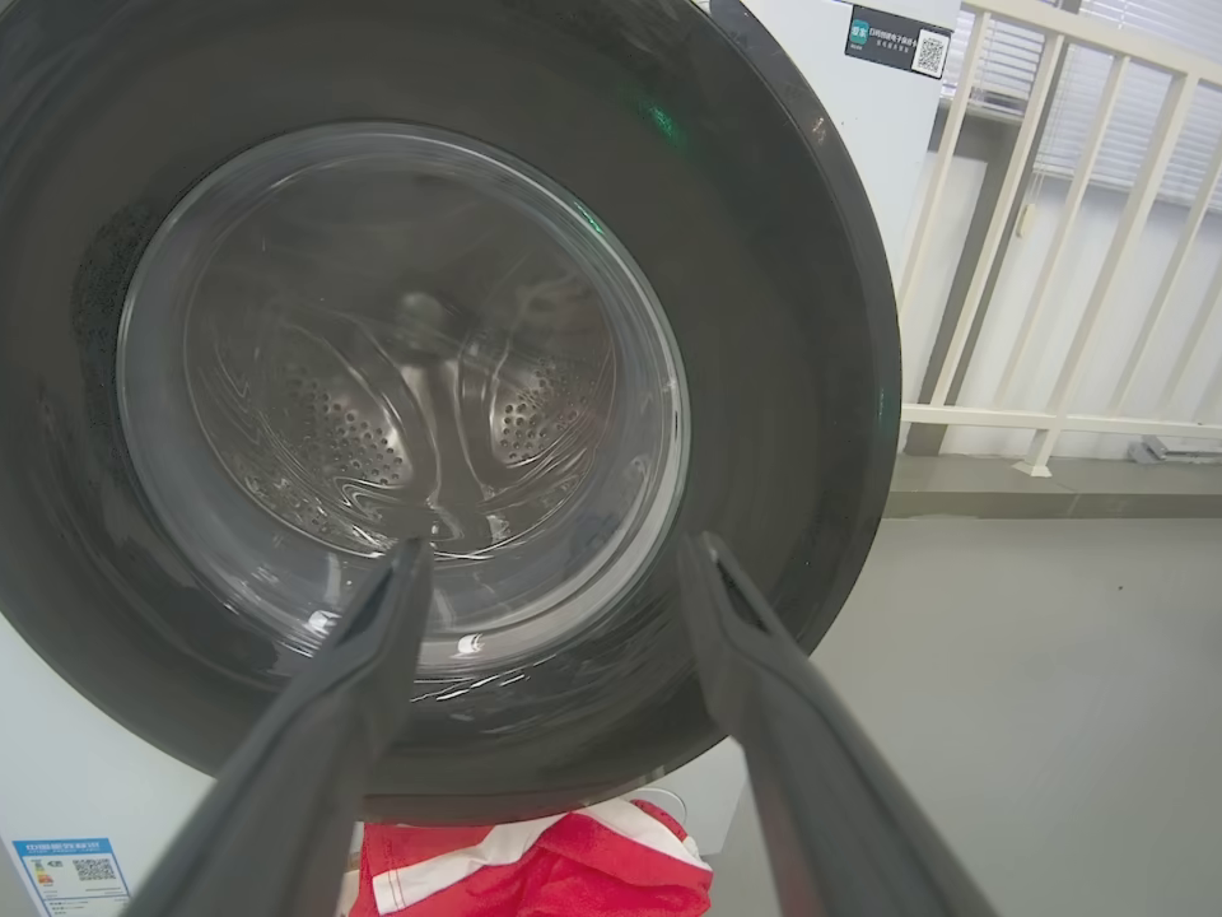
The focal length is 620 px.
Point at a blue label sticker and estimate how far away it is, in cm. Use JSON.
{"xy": [70, 864], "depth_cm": 45.4}
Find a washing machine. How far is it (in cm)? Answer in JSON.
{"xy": [279, 282], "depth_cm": 34.9}
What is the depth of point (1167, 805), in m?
0.75
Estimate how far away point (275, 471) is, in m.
0.40
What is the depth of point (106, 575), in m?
0.34
